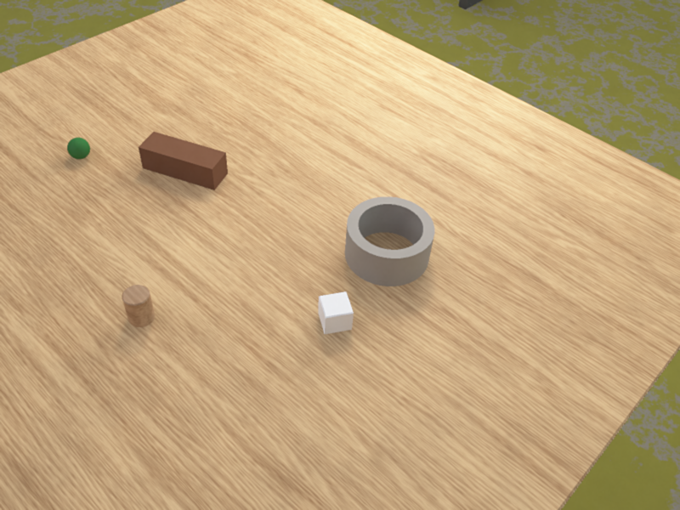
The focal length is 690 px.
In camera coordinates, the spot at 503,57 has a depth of 2628 mm.
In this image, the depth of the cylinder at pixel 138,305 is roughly 712 mm.
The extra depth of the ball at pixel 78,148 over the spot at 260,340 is 169 mm.
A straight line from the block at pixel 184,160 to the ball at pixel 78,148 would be 148 mm long.
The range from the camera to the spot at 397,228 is 847 mm.
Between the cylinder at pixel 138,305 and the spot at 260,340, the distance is 132 mm.
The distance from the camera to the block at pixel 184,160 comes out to 878 mm.
